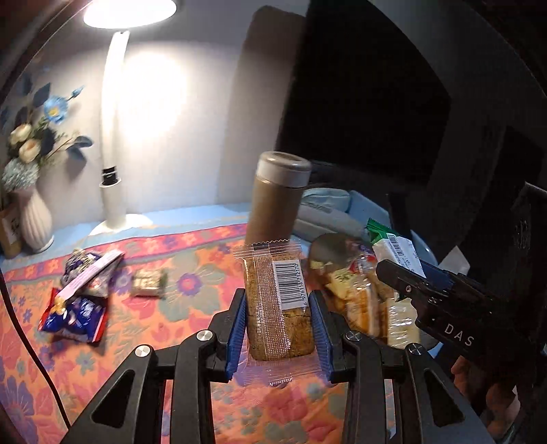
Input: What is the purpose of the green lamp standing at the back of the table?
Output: The lamp is white; it provides light.
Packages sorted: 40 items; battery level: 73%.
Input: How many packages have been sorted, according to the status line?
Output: 40 items.
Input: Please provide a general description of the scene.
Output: A black gripper with blue-tipped fingers holds a clear packaged snack above a table covered with a colourful floral cloth. Other wrapped snacks lie on the table, some of them grouped together on the right. A lit lamp, a vase of flowers and a brown cylindrical container with a silver lid stand towards the back.
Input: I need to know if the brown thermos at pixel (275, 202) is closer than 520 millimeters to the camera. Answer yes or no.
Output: Yes.
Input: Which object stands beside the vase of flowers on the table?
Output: A white lamp stands to the right of the vase of flowers.
